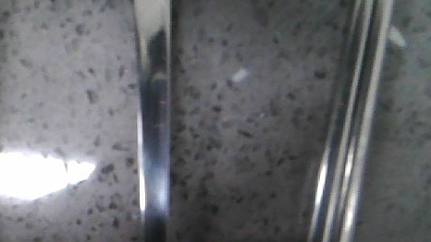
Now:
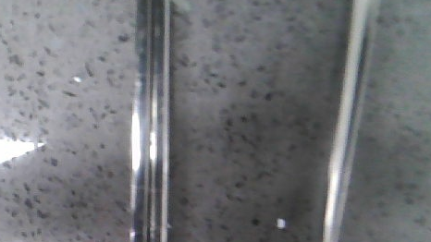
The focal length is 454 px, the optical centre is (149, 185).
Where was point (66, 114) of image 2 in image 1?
[236, 158]
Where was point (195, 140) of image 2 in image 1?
[384, 200]
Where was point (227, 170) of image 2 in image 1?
[418, 238]
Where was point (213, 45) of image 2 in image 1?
[423, 90]
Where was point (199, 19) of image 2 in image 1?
[411, 59]
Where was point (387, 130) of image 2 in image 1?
out of view
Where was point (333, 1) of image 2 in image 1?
out of view
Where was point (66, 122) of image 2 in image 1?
[235, 166]
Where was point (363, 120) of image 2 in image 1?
out of view
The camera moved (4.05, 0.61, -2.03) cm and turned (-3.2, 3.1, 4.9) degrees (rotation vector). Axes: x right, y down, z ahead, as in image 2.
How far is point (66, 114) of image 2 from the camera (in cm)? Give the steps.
Match in image 1: (236, 158)
Lens distortion: small
With the camera's turn undone = (236, 158) rotated by (3.2, -3.1, -4.9) degrees = (207, 127)
Parallax in x = 207 - 66 = 141 px
Pixels from centre = 207 - 149 = 58 px
Depth = (focal length * move right - pixels from centre * move ahead) / parallax = (454 * 4.05 - 58 * (-2.03)) / 141 = (1838.7 - (-117.74)) / 141 = 1956.44 / 141 = 13.9 cm
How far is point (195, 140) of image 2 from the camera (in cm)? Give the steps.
Match in image 1: (384, 200)
Lens distortion: small
With the camera's turn undone = (384, 200) rotated by (3.2, -3.1, -4.9) degrees = (353, 156)
Parallax in x = 353 - 195 = 158 px
Pixels from centre = 353 - 149 = 204 px
Depth = (focal length * move right - pixels from centre * move ahead) / parallax = (454 * 4.05 - 204 * (-2.03)) / 158 = (1838.7 - (-414.12)) / 158 = 2252.82 / 158 = 14.3 cm
